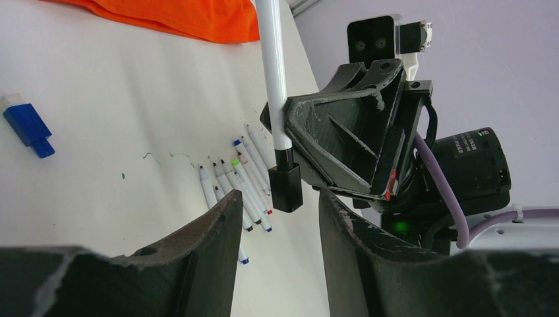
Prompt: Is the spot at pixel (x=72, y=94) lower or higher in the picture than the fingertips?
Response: In the picture, the spot at pixel (x=72, y=94) appears higher than the fingertips.

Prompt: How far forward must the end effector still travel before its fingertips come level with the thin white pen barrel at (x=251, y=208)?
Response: Something like 8.8 centimeters.

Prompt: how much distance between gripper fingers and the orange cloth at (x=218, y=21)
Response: 33.4 centimeters, roughly.

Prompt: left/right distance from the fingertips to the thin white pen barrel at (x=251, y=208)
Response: It comes to 3.6 centimeters left.

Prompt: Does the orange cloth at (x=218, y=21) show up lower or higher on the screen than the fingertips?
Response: In the image, the orange cloth at (x=218, y=21) appears higher than the fingertips.

